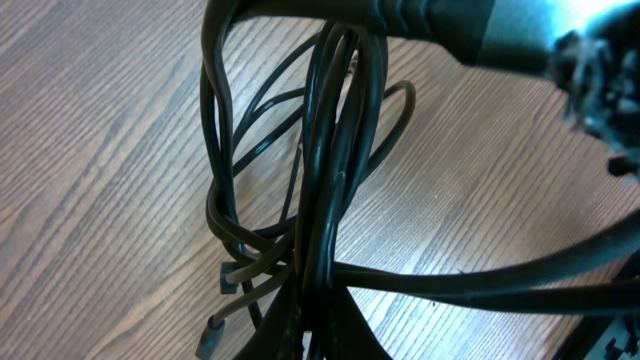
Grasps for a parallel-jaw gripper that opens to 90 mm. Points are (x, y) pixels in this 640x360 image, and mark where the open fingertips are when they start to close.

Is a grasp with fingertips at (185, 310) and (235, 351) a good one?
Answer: No

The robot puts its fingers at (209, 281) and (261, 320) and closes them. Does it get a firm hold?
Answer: Yes

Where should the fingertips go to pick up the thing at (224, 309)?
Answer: [[212, 284], [257, 318]]

